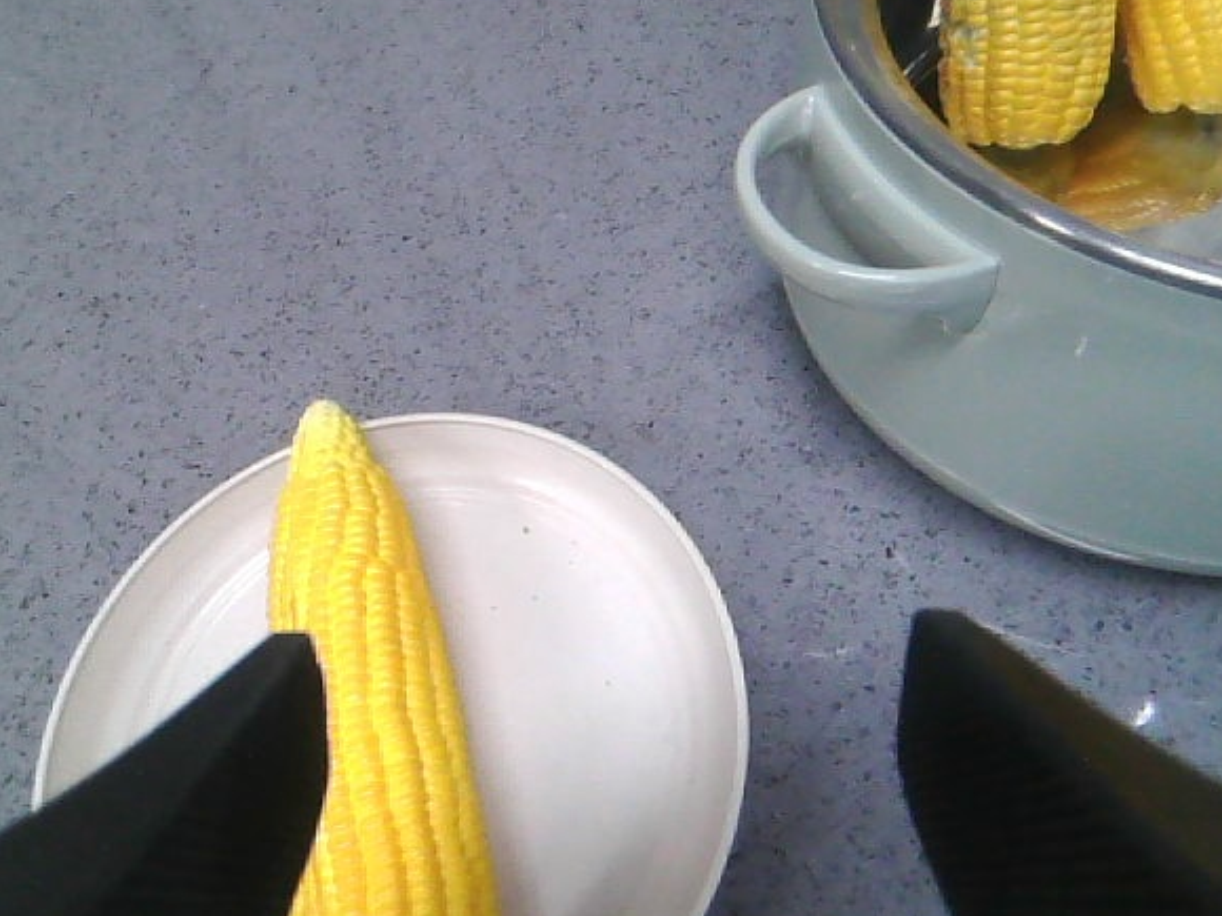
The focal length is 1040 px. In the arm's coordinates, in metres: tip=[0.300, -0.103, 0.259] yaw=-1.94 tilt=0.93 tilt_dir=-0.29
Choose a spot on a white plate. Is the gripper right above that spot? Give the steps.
White plate: at (586, 620)
Where the gripper would land: (672, 887)
Gap right in the image ~ -0.024 m
Gap up in the image ~ 0.075 m
Image right, in the arm's axes = (cos(yaw), sin(yaw)) = (cos(-1.94), sin(-1.94)) = (-0.361, -0.933)
Image up, in the arm's axes = (-sin(yaw), cos(yaw)) = (0.933, -0.361)
Move = gap right * image right + gap up * image up = -0.024 * (-0.361, -0.933) + 0.075 * (0.933, -0.361) = (0.079, -0.005) m
Target = tip + move = (0.300, -0.103) + (0.079, -0.005) = (0.379, -0.108) m
Length of the move = sqrt(0.079**2 + (-0.005)**2) = 0.079 m
Lined up (within 0.02 m)? 0.079 >= 0.02, so no
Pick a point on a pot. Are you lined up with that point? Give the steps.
Pot: at (1092, 382)
Where the gripper would land: (672, 887)
Gap right in the image ~ 0.103 m
Gap up in the image ~ 0.098 m
Image right, in the arm's axes = (cos(yaw), sin(yaw)) = (cos(-1.94), sin(-1.94)) = (-0.361, -0.933)
Image up, in the arm's axes = (-sin(yaw), cos(yaw)) = (0.933, -0.361)
Move = gap right * image right + gap up * image up = 0.103 * (-0.361, -0.933) + 0.098 * (0.933, -0.361) = (0.054, -0.131) m
Target = tip + move = (0.300, -0.103) + (0.054, -0.131) = (0.354, -0.234) m
Length of the move = sqrt(0.054**2 + (-0.131)**2) = 0.142 m
Lined up (within 0.02 m)? 0.142 >= 0.02, so no
